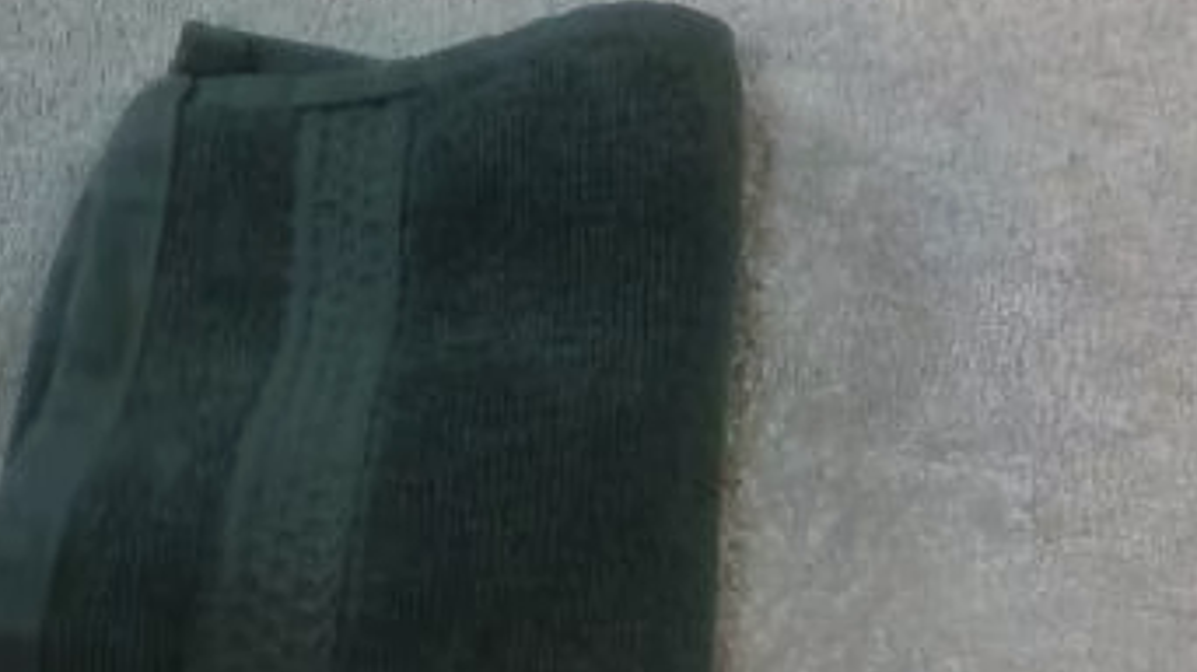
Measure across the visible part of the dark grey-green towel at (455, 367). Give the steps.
True size: about 14.9 cm
Endpoints: (36, 341), (721, 384)
Apparent size = sqrt((721 - 36)^2 + (384 - 341)^2) = 686 px
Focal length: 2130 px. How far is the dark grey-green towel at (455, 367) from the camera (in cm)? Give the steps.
Depth = focal length * true size / apparent size = 2130 * 14.9 / 686 = 46.3 cm
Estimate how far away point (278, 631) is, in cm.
42.7
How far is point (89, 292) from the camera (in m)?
0.462
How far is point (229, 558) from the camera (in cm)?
43.5
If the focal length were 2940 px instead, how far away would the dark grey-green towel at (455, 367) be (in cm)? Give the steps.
Depth = focal length * true size / apparent size = 2940 * 14.9 / 686 = 63.9 cm
